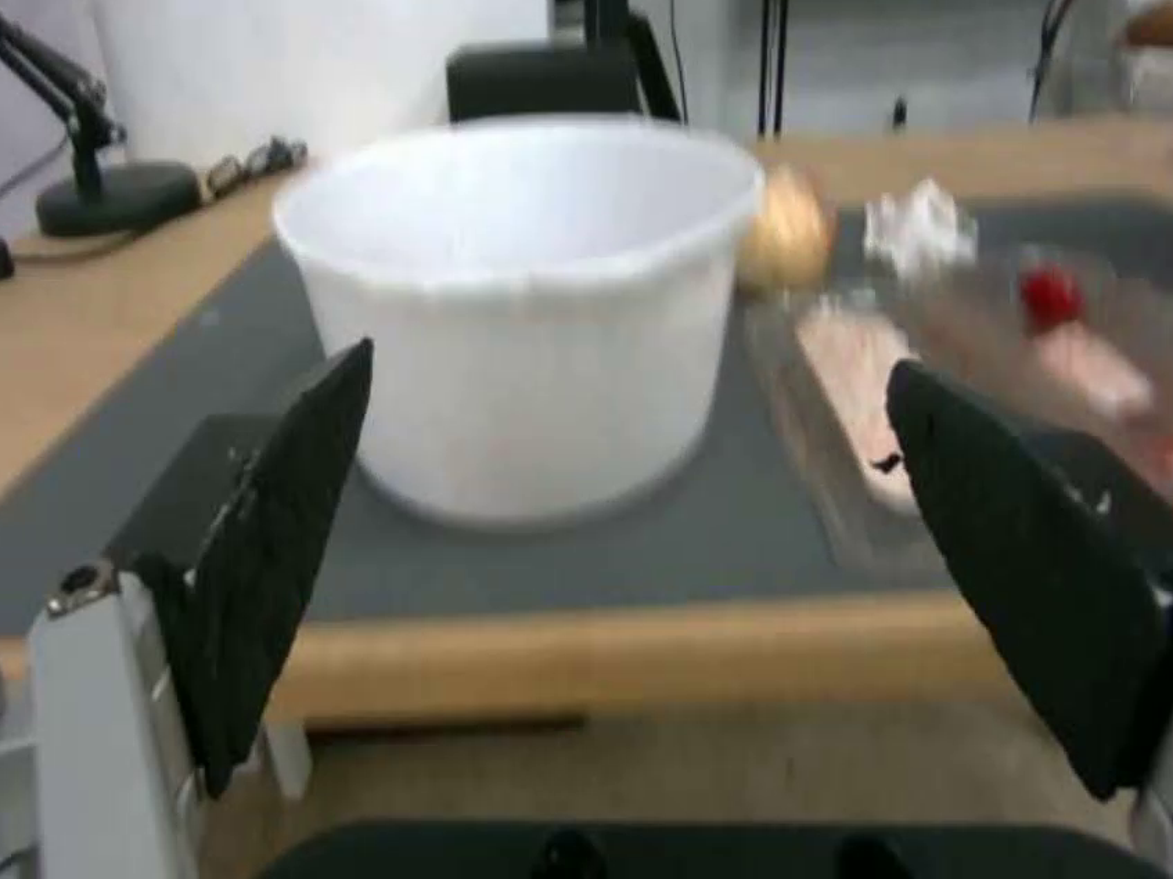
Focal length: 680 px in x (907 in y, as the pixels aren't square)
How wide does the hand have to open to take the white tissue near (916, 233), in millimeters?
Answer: 56 millimeters
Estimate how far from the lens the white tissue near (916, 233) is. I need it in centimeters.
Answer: 46.6 centimeters
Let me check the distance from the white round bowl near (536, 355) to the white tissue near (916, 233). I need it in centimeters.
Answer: 34.5 centimeters
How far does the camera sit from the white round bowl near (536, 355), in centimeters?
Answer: 23.9 centimeters
